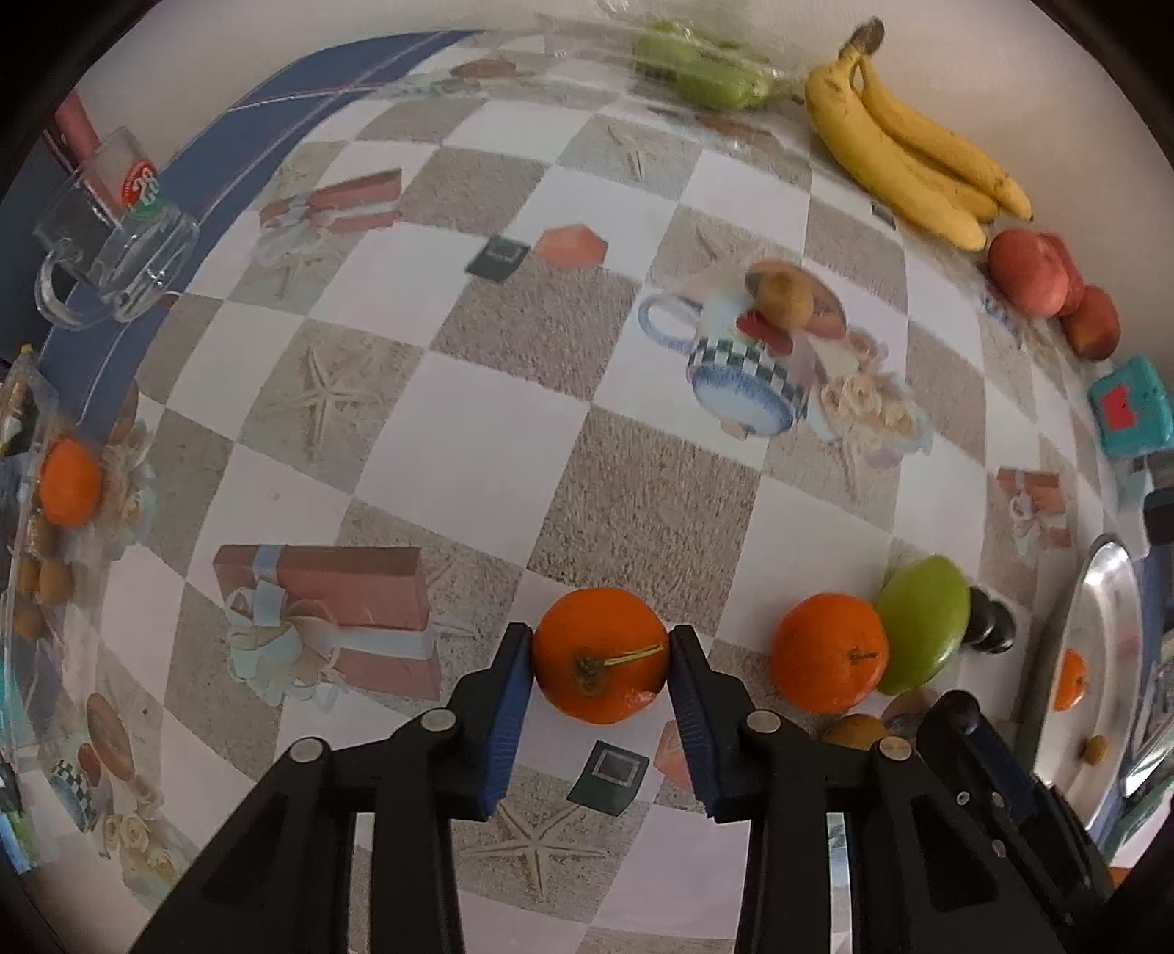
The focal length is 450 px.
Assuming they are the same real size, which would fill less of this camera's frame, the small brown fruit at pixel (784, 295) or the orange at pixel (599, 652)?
the small brown fruit

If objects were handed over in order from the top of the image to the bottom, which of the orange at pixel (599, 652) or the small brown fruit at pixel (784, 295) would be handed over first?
the small brown fruit

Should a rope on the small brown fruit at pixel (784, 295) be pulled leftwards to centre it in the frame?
yes

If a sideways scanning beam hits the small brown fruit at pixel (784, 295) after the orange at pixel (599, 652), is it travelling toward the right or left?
right

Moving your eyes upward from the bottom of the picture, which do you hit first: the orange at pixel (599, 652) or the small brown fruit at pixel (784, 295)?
the orange

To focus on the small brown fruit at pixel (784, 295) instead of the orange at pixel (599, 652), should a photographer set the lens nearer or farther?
farther

